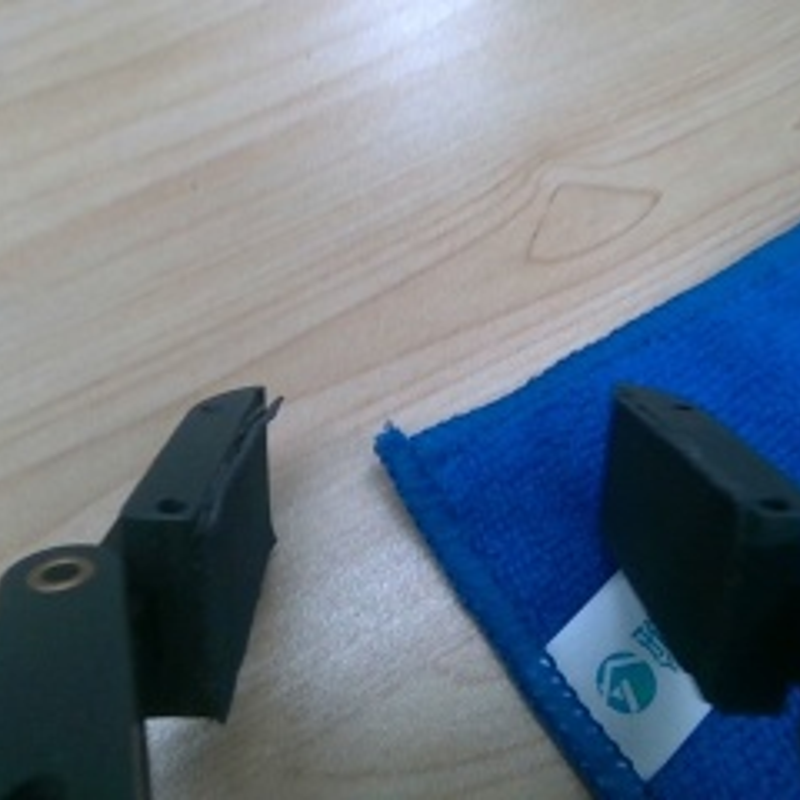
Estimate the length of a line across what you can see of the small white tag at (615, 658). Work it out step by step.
Physical span ≈ 2.2 cm
Edge pixels: (583, 609), (675, 747)
Apparent span = sqrt((675 - 583)^2 + (747 - 609)^2) = 166 px
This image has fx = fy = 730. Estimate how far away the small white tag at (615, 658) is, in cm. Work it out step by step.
Depth = focal length * physical span / apparent span = 730 * 2.2 / 166 = 9.7 cm
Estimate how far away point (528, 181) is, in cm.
14.2
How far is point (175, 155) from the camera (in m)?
0.144
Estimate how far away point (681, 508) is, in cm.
7.6
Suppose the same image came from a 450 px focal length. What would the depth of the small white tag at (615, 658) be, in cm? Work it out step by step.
Depth = focal length * physical span / apparent span = 450 * 2.2 / 166 = 6.0 cm
